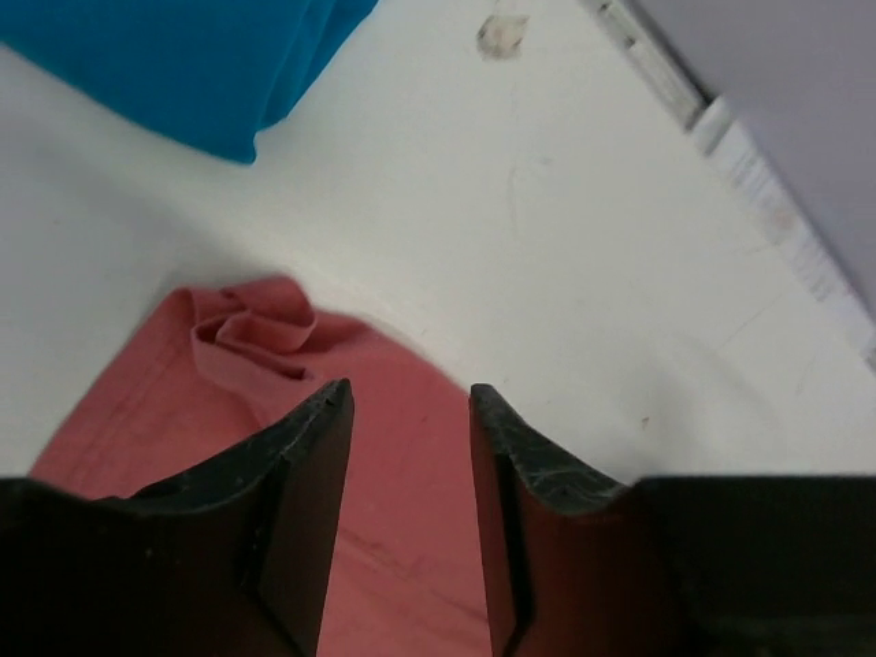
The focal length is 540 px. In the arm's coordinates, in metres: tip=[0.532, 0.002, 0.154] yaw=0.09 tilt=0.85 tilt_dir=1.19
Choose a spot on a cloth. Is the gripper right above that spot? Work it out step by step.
Cloth: at (221, 362)
Going straight down, the gripper lands at: (305, 335)
Error right in the picture ≈ -0.041 m
Error up in the picture ≈ -0.004 m
Picture right, in the arm's axes = (cos(yaw), sin(yaw)) = (cos(0.09), sin(0.09)) = (0.996, 0.090)
Picture up, in the arm's axes = (-sin(yaw), cos(yaw)) = (-0.090, 0.996)
Move = error right × picture right + error up × picture up = -0.041 × (0.996, 0.090) + (-0.004) × (-0.090, 0.996) = (-0.040, -0.008) m
Target = tip + move = (0.532, 0.002) + (-0.040, -0.008) = (0.492, -0.006) m
Distance to move = √((-0.040)² + (-0.008)²) = 0.041 m
Lined up (within 0.02 m)? 0.041 ≥ 0.02, so no
